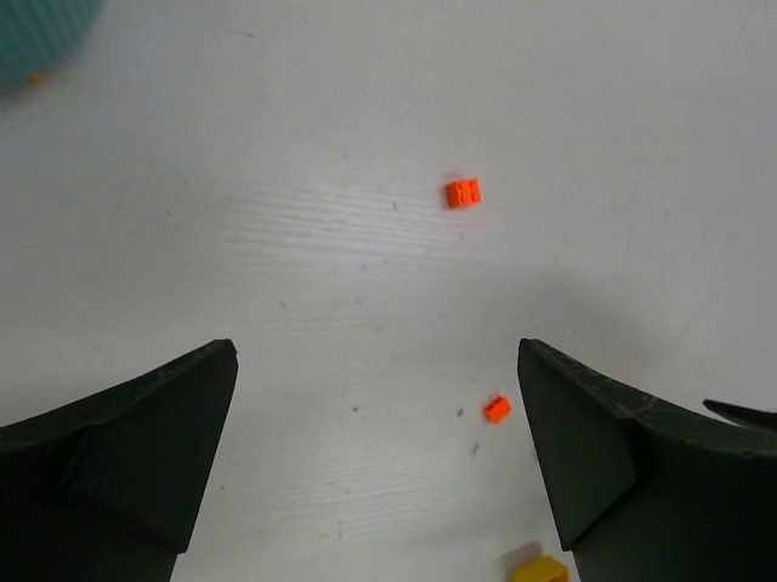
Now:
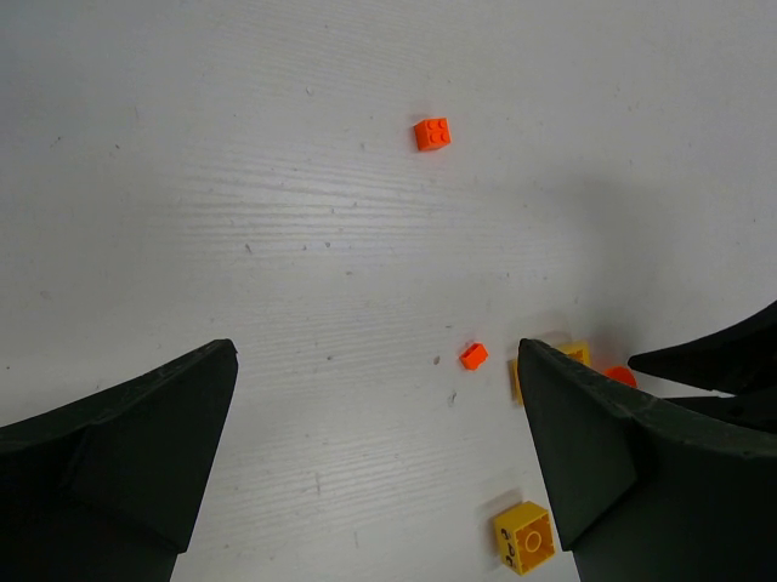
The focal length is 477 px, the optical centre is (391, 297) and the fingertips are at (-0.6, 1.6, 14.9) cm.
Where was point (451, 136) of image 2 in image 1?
[481, 195]
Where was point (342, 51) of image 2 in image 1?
[379, 117]
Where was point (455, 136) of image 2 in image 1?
[485, 197]
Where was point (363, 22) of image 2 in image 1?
[400, 89]
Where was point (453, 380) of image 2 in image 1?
[476, 432]
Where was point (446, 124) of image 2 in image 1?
[477, 184]
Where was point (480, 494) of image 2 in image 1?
[499, 545]
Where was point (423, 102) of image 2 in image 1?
[455, 163]
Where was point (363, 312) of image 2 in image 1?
[390, 365]
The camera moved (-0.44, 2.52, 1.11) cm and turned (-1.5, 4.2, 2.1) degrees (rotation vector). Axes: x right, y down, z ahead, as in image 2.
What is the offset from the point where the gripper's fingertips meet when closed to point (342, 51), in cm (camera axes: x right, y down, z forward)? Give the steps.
Match in image 1: (379, 117)
Lens distortion: small
With the camera's turn undone = (379, 117) rotated by (1.5, -4.2, -2.1) degrees = (337, 103)
Disparity in y = 103 - 51 = 52 px
Pixels from centre = 103 - 297 = -194 px
Depth = (focal length * move down - pixels from centre * move ahead) / disparity = (477 * 2.52 - (-194) * 1.11) / 52 = (1202.04 - (-215.34)) / 52 = 1417.38 / 52 = 27.3 cm
Right of the camera ≈ -2.8 cm
Down from the camera ≈ -14.3 cm
From the fingertips = (right, down, depth) - fingertips = (-2.8, -14.3, 27.3) - (-0.6, 1.6, 14.9) = (-2.2, -15.9, 12.4) cm
Between the fingers? no
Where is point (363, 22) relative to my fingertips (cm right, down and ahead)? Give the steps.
Match in image 1: (400, 89)
Lens distortion: small
With the camera's turn undone = (400, 89) rotated by (1.5, -4.2, -2.1) degrees = (357, 74)
Disparity in y = 74 - 22 = 52 px
Pixels from centre = 74 - 297 = -223 px
Depth = (focal length * move down - pixels from centre * move ahead) / disparity = (477 * 2.52 - (-223) * 1.11) / 52 = (1202.04 - (-247.53)) / 52 = 1449.57 / 52 = 27.9 cm
Right of the camera ≈ -1.7 cm
Down from the camera ≈ -16.3 cm
From the fingertips = (right, down, depth) - fingertips = (-1.7, -16.3, 27.9) - (-0.6, 1.6, 14.9) = (-1.1, -17.9, 13.0) cm
Between the fingers? no
